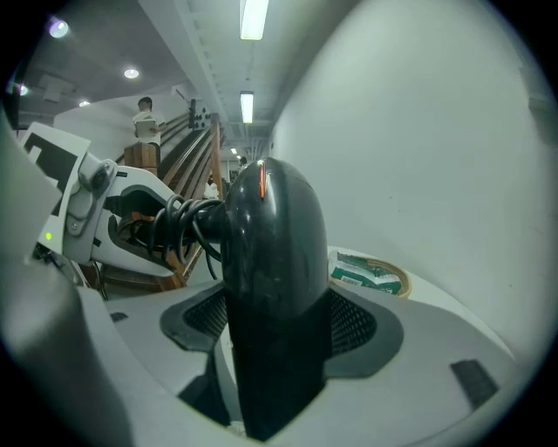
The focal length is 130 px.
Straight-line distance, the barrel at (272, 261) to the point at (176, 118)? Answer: 5.00 m
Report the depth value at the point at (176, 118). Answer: 2.68 m
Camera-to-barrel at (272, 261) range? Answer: 0.08 m
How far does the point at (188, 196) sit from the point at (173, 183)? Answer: 0.30 m
